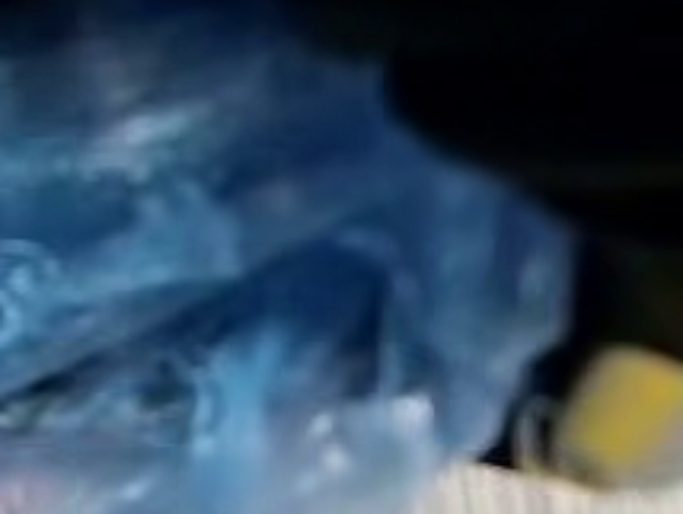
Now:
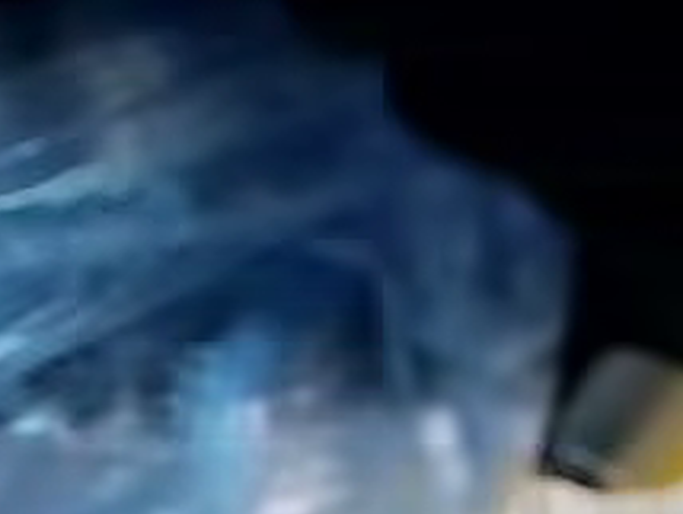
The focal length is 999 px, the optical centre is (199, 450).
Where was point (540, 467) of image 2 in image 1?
on the gripper
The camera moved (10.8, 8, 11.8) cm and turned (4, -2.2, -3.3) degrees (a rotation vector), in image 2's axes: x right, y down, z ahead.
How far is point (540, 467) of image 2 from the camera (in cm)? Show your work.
Match in image 1: it moves with the camera, so can't triangulate
Estimated depth ≈ 10.6 cm
